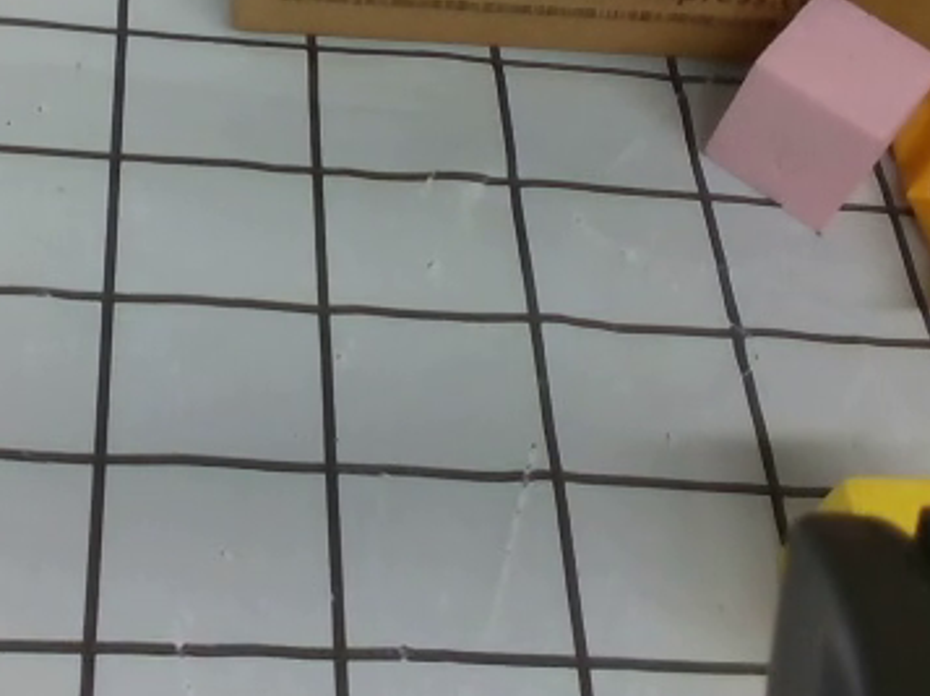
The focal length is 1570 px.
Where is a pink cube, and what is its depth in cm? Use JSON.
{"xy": [821, 105], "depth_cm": 36.6}
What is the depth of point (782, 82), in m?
0.369
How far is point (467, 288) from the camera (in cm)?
36.4
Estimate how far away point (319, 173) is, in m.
0.379
